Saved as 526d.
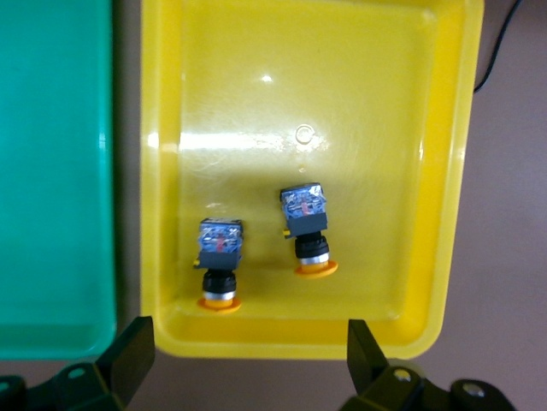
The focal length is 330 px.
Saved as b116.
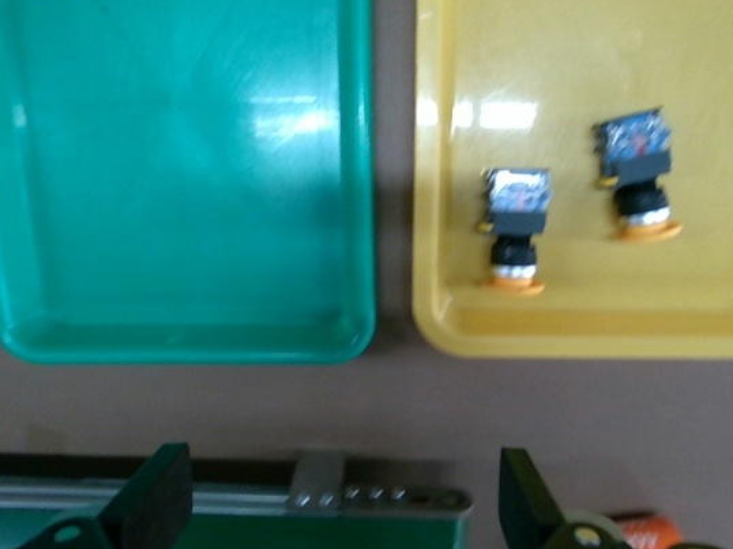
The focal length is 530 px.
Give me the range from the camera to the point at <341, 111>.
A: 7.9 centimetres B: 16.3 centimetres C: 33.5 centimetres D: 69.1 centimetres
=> C: 33.5 centimetres
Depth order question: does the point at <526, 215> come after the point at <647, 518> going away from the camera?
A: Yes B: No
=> B: No
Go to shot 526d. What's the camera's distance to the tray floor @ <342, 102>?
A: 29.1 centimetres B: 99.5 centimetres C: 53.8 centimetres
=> A: 29.1 centimetres
